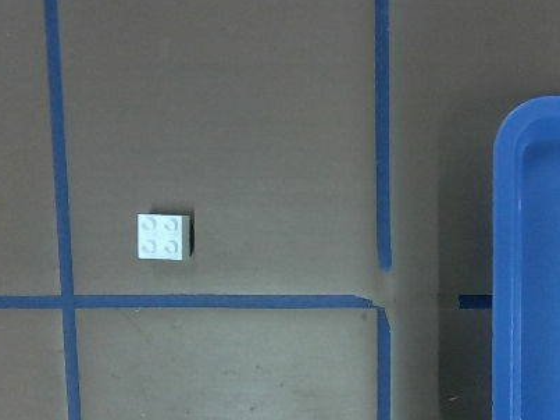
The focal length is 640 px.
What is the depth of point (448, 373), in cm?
48.7
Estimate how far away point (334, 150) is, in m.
0.471
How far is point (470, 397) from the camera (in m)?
0.488
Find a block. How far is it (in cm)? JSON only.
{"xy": [163, 232], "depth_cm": 46.5}
